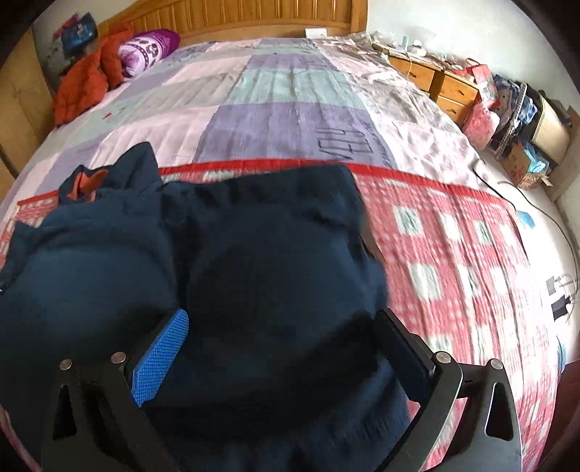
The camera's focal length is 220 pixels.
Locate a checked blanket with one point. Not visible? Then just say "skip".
column 453, row 272
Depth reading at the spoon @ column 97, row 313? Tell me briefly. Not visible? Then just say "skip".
skip
